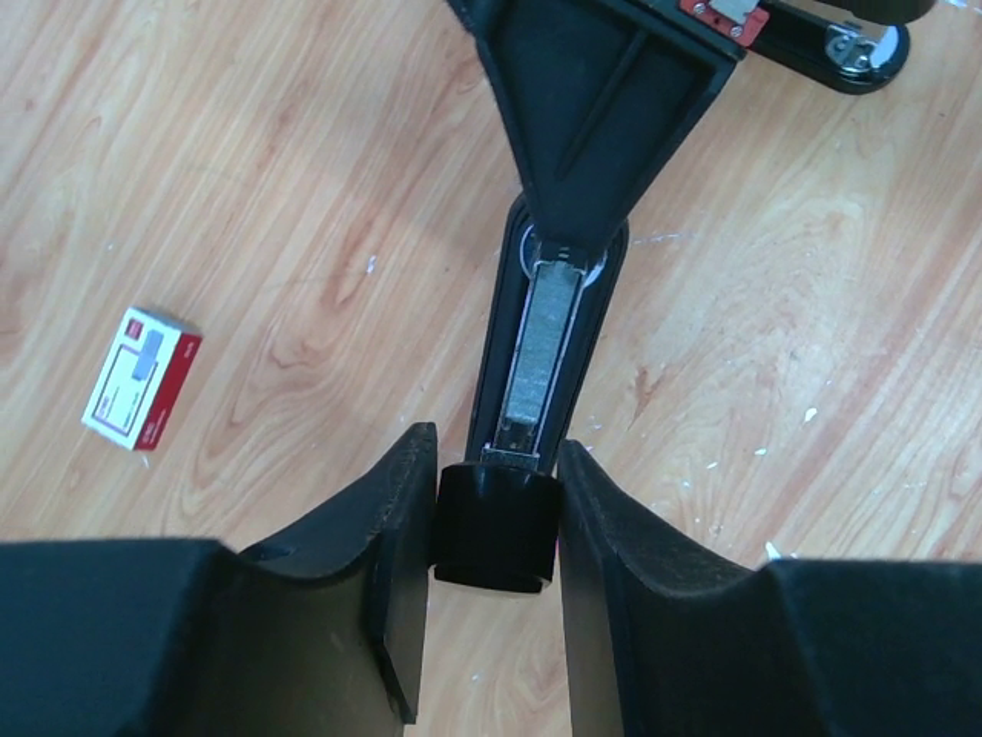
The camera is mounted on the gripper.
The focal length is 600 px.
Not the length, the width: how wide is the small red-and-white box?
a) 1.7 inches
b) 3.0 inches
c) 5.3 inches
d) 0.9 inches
a) 1.7 inches

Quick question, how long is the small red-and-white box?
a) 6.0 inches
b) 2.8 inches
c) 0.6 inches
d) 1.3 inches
b) 2.8 inches

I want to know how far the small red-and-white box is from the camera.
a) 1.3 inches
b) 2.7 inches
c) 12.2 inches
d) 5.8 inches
c) 12.2 inches

